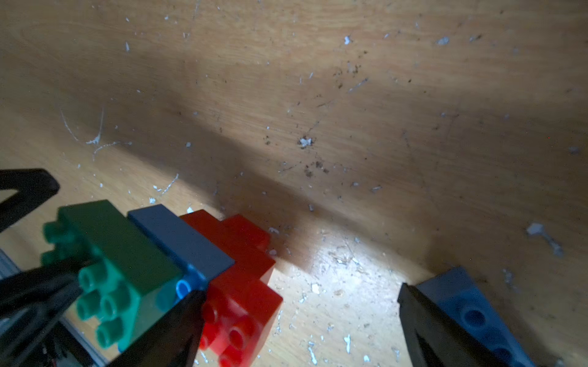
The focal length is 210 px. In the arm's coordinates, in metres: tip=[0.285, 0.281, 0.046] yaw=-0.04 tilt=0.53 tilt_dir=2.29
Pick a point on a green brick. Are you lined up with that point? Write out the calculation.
Green brick: pixel (127, 283)
Where the gripper would land: (320, 261)
Gap right in the image ≈ -0.056 m
Gap up in the image ≈ 0.015 m, ignoring height (the point only appears below the landing spot because of the viewpoint)
Image right, in the arm's axes = (cos(yaw), sin(yaw)) = (cos(-0.04), sin(-0.04)) = (0.999, -0.040)
Image up, in the arm's axes = (-sin(yaw), cos(yaw)) = (0.040, 0.999)
Move = gap right · image right + gap up · image up = -0.056 · (0.999, -0.040) + 0.015 · (0.040, 0.999) = (-0.055, 0.017) m
New position = tip + move = (0.285, 0.281) + (-0.055, 0.017) = (0.230, 0.298) m
Length of the move = √((-0.055)² + 0.017²) = 0.058 m
Lined up (within 0.02 m)? 0.058 ≥ 0.02, so no
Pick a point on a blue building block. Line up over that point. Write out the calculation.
Blue building block: pixel (452, 289)
Where the gripper would land: (320, 261)
Gap right in the image ≈ 0.066 m
Gap up in the image ≈ 0.006 m, ignoring height (the point only appears below the landing spot because of the viewpoint)
Image right, in the arm's axes = (cos(yaw), sin(yaw)) = (cos(-0.04), sin(-0.04)) = (0.999, -0.040)
Image up, in the arm's axes = (-sin(yaw), cos(yaw)) = (0.040, 0.999)
Move = gap right · image right + gap up · image up = 0.066 · (0.999, -0.040) + 0.006 · (0.040, 0.999) = (0.066, 0.003) m
New position = tip + move = (0.285, 0.281) + (0.066, 0.003) = (0.351, 0.284) m
Length of the move = √(0.066² + 0.003²) = 0.066 m
Lined up before moving (within 0.02 m)? 0.066 ≥ 0.02, so no
